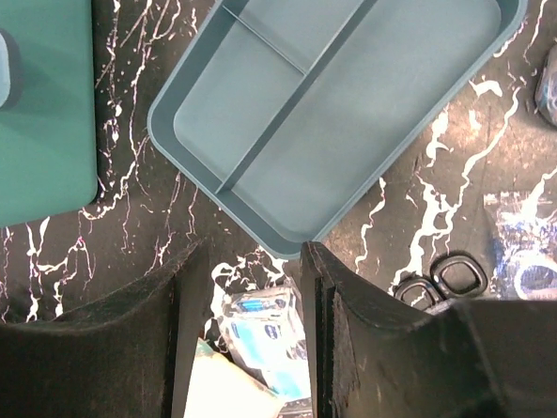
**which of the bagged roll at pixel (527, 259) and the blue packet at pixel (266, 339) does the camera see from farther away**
blue packet

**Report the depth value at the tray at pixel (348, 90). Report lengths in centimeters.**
25.1

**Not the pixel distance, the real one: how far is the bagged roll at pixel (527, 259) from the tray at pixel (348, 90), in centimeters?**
15.3

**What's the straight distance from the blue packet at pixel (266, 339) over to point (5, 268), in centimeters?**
30.1

